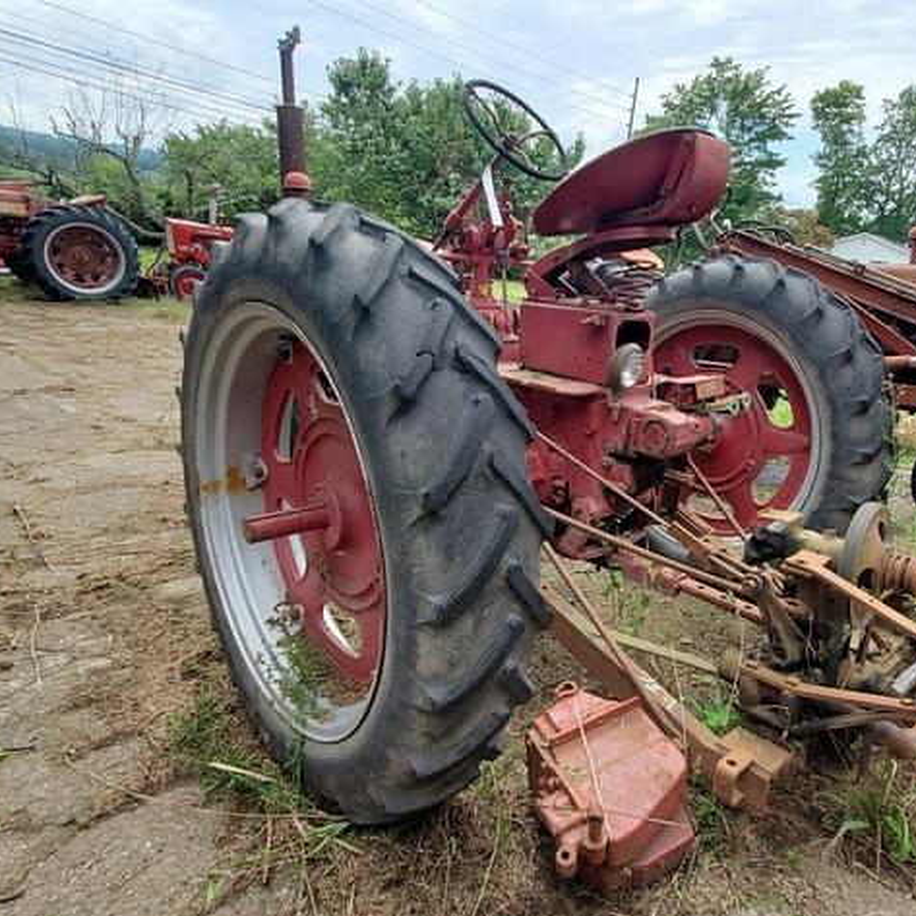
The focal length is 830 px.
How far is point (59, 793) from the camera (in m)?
1.825
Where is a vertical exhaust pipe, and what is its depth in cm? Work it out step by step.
Pixel: (291, 124)
Opposite edges: (291, 28), (295, 196)
Size in pixels = sqrt((295 - 291)**2 + (196 - 28)**2) = 168 px
True size ~ 75.7 cm
Distance = focal length * true size / size in pixels = 830 * 75.7 / 168 = 374.0 cm
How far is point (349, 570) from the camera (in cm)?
195.2
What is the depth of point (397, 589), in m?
1.467
